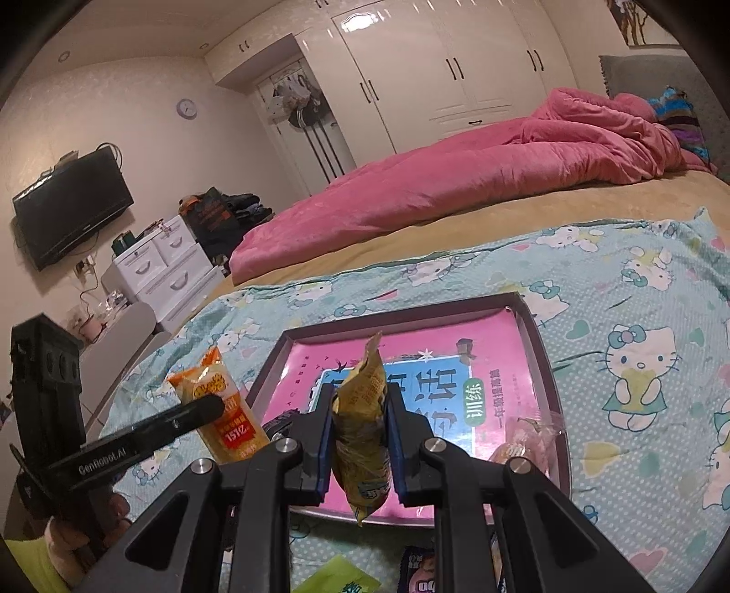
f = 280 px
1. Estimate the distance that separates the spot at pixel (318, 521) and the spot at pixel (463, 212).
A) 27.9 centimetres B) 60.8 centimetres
B) 60.8 centimetres
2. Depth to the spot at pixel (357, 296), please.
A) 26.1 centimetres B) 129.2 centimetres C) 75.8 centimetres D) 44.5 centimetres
D) 44.5 centimetres
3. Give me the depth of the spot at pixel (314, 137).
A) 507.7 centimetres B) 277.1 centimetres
B) 277.1 centimetres
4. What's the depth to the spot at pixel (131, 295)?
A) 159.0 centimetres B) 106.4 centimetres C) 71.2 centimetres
B) 106.4 centimetres
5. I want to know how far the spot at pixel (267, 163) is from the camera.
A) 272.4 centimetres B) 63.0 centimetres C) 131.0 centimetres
A) 272.4 centimetres
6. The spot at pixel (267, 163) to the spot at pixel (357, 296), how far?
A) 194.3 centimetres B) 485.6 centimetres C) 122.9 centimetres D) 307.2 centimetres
D) 307.2 centimetres
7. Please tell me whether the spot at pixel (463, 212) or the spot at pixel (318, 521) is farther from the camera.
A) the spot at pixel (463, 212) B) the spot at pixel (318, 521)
A) the spot at pixel (463, 212)
